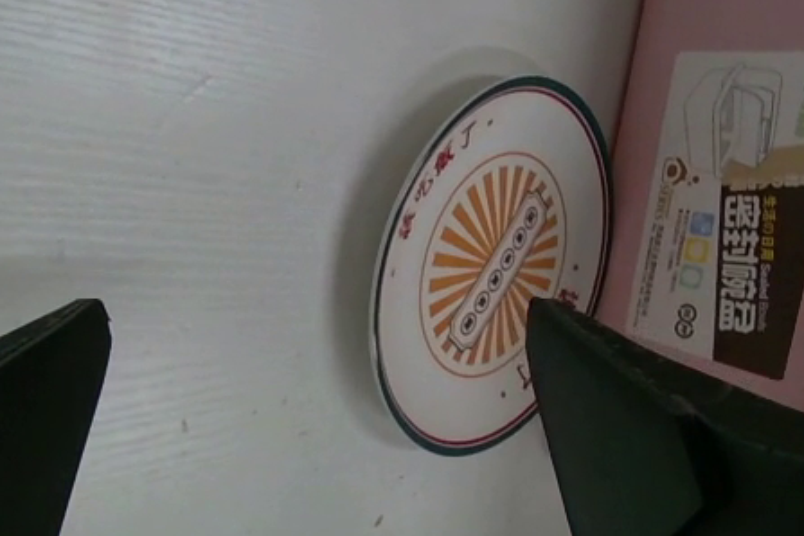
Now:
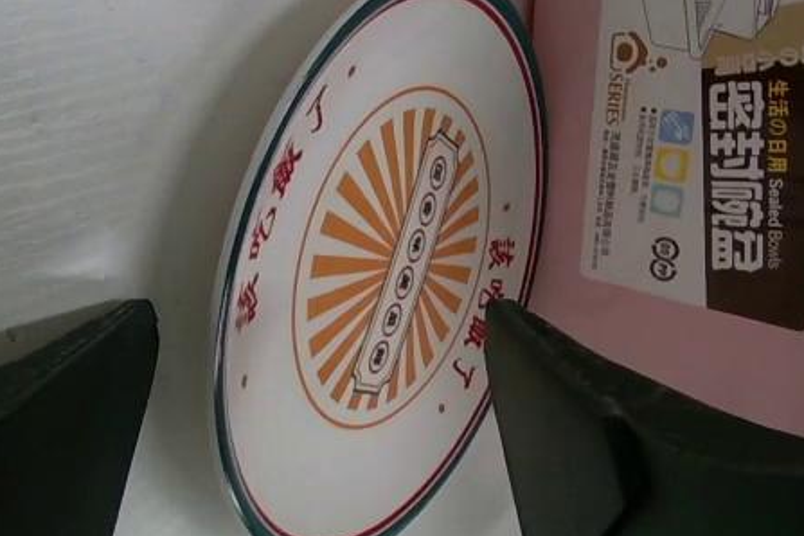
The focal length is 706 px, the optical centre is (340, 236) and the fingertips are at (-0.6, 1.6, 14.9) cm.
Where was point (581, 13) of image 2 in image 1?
[647, 143]
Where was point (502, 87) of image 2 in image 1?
[583, 174]
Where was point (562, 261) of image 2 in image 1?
[612, 318]
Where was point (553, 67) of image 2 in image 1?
[624, 178]
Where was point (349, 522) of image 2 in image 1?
[440, 429]
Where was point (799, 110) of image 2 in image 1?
[781, 217]
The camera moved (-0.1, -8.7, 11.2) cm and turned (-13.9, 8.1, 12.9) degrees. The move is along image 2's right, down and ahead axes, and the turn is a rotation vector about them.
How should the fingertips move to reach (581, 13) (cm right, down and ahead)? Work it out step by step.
Same point in image 1: (647, 143)
Lens distortion: small
With the camera's turn undone = (647, 143) rotated by (13.9, -8.1, -12.9) degrees = (505, -89)
Shift in y = -89 - 13 = -102 px
Pixels from centre = -89 - 236 = -325 px
Depth = (focal length × move down - pixels from centre × move ahead) / shift = (706 × (-8.7) - (-325) × 11.2) / (-102) = (-6142.2 - (-3640)) / (-102) = -2502.2 / (-102) = 24.5 cm
Right of the camera = (x - centre x) × depth / focal length = (581 - 340) × 24.5 / 706 = 8.4 cm
Down from the camera = (y - centre y) × depth / focal length = (13 - 236) × 24.5 / 706 = -7.7 cm
From the fingertips = (right, down, depth) - fingertips = (8.4, -7.7, 24.5) - (-0.6, 1.6, 14.9) = (9.0, -9.3, 9.6) cm
Between the fingers? no
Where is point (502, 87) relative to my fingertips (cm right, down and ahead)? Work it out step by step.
Same point in image 1: (583, 174)
Lens distortion: small
With the camera's turn undone = (583, 174) rotated by (13.9, -8.1, -12.9) degrees = (448, -43)
Shift in y = -43 - 87 = -130 px
Pixels from centre = -43 - 236 = -279 px
Depth = (focal length × move down - pixels from centre × move ahead) / shift = (706 × (-8.7) - (-279) × 11.2) / (-130) = (-6142.2 - (-3124.8)) / (-130) = -3017.4 / (-130) = 23.2 cm
Right of the camera = (x - centre x) × depth / focal length = (502 - 340) × 23.2 / 706 = 5.3 cm
Down from the camera = (y - centre y) × depth / focal length = (87 - 236) × 23.2 / 706 = -4.9 cm
From the fingertips = (right, down, depth) - fingertips = (5.3, -4.9, 23.2) - (-0.6, 1.6, 14.9) = (5.9, -6.5, 8.3) cm
Between the fingers? no
